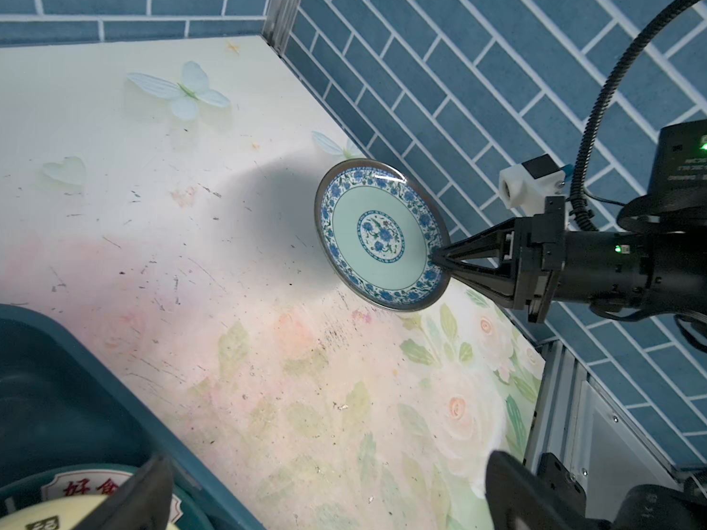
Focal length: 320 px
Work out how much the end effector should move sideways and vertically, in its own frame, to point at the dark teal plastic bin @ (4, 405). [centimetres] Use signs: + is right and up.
(-21.0, -7.3)
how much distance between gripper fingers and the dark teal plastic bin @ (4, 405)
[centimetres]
24.2
